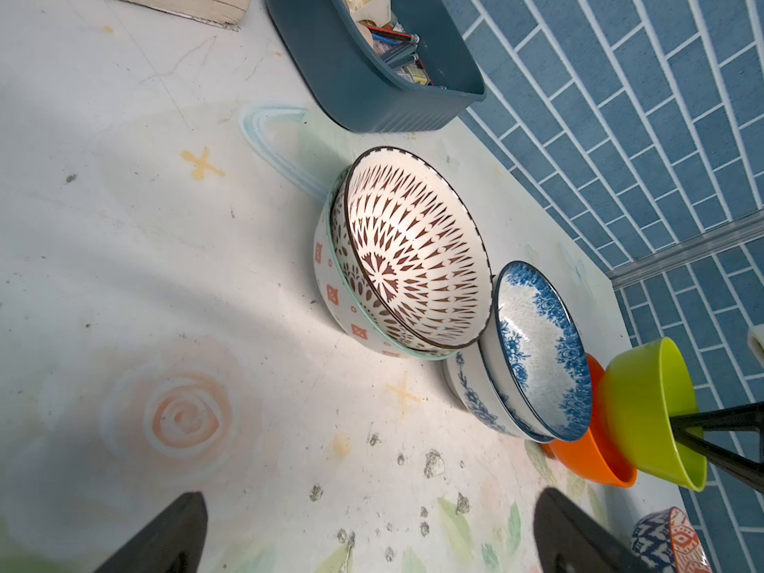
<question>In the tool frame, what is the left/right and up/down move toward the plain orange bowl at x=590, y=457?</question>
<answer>The in-plane displacement from the gripper axis to the plain orange bowl at x=590, y=457 amounts to 17.8 cm to the right and 13.9 cm down.</answer>
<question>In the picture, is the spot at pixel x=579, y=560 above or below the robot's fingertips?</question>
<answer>In the picture, the spot at pixel x=579, y=560 is below the robot's fingertips.</answer>
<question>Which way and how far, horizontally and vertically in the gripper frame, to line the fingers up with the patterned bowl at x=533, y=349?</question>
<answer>The alignment correction needed for the patterned bowl at x=533, y=349 in the end effector's frame is 14.0 cm to the right and 7.7 cm down.</answer>
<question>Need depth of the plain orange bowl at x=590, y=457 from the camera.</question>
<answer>The camera is separated from the plain orange bowl at x=590, y=457 by 27.2 cm.</answer>
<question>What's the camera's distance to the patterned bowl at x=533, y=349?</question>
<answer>From the lens, the patterned bowl at x=533, y=349 is about 28.9 cm away.</answer>
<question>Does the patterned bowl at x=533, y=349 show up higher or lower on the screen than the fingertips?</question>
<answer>In the photo, the patterned bowl at x=533, y=349 appears higher than the fingertips.</answer>
